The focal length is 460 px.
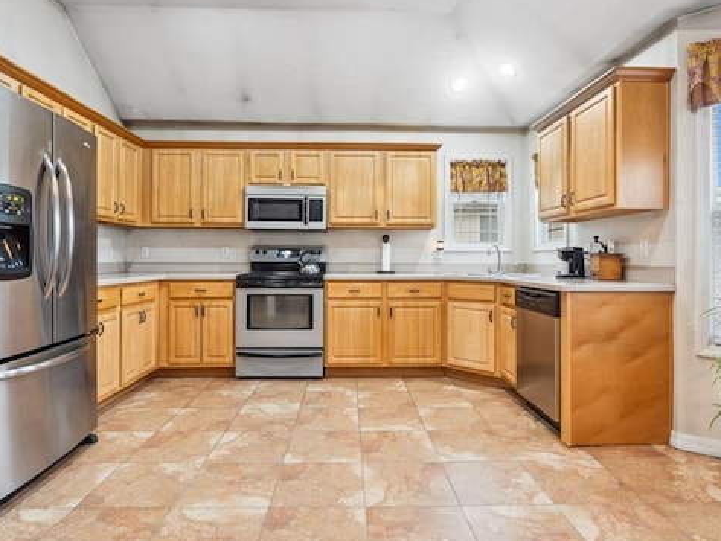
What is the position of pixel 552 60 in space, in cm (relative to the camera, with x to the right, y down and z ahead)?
(149, -164, 359)

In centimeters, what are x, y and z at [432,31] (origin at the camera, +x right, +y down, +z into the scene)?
(60, -202, 389)

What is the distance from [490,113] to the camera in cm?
467

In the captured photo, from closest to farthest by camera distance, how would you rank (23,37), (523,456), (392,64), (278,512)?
(278,512)
(523,456)
(23,37)
(392,64)

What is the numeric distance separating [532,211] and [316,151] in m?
2.32

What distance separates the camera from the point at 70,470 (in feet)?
7.83

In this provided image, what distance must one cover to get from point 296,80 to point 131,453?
132 inches

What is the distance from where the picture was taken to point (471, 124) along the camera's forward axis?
4.80 meters

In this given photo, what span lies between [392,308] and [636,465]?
2.24 m

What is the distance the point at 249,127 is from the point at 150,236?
1521 mm

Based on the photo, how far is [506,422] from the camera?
122 inches

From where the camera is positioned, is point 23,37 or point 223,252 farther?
point 223,252

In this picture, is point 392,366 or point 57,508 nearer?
point 57,508

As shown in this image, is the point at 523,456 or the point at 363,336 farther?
the point at 363,336

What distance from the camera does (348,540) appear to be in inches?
70.3

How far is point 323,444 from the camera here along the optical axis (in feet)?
8.90

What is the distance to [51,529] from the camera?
1.86 meters

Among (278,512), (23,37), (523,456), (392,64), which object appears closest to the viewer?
(278,512)

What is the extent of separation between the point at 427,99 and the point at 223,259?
8.61ft

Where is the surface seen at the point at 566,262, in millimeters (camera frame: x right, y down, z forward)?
(1682, -63, 3788)

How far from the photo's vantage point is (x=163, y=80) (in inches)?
167

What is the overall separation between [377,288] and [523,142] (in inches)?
90.2

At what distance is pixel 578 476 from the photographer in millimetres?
2329
